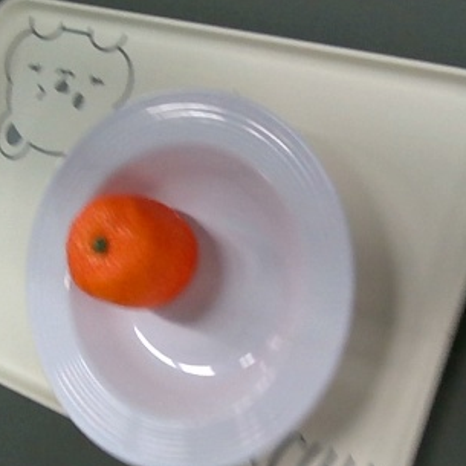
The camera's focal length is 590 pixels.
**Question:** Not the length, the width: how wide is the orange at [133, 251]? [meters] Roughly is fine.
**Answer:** 0.07 m

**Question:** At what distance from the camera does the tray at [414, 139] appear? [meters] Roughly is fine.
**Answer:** 0.33 m

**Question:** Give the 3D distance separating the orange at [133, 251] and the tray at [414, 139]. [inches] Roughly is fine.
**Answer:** 6 in

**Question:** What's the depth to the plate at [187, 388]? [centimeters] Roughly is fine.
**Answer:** 38 cm

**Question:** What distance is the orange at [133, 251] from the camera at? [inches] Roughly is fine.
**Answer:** 12 in

